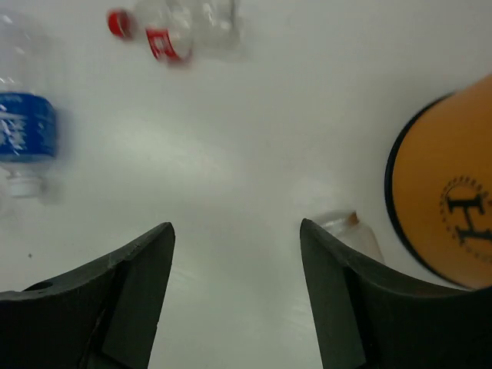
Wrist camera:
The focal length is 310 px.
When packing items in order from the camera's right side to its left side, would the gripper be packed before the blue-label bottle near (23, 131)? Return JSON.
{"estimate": "yes"}
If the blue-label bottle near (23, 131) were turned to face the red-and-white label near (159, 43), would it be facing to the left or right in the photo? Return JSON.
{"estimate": "right"}
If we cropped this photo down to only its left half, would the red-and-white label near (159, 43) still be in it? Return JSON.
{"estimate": "yes"}
